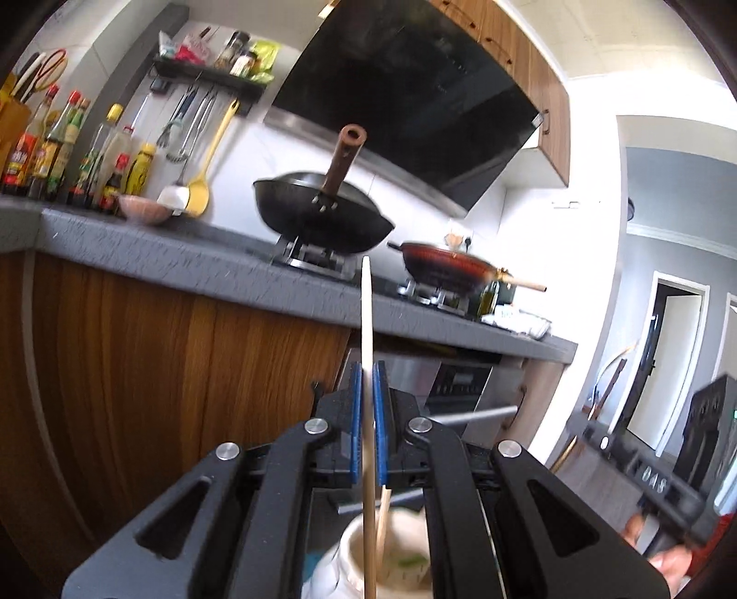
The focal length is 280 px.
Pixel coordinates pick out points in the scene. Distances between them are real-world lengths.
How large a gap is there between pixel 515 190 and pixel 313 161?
1.097 m

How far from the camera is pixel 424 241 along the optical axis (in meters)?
1.140

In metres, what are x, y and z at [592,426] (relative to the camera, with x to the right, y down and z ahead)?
(0.169, 0.092, 0.145)

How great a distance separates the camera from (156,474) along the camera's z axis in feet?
0.932

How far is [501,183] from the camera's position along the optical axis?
133.0cm

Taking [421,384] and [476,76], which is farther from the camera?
[476,76]

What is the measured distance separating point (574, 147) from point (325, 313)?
60.11 inches

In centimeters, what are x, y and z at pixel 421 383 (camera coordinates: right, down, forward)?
(10.4, 14.7, 49.7)

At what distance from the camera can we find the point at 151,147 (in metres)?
0.541

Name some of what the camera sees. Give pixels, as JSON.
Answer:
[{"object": "white ceramic jar", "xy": [354, 548]}, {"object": "wooden chopstick", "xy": [367, 317]}]

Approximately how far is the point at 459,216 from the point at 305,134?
725 mm

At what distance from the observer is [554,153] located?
90.9 cm

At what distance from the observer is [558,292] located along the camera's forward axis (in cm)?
103.5

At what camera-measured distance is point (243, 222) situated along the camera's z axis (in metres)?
0.792

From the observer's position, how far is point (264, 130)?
74.6cm

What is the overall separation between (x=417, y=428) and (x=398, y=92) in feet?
3.181

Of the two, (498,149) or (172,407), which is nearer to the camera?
(172,407)

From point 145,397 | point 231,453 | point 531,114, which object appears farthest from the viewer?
point 531,114
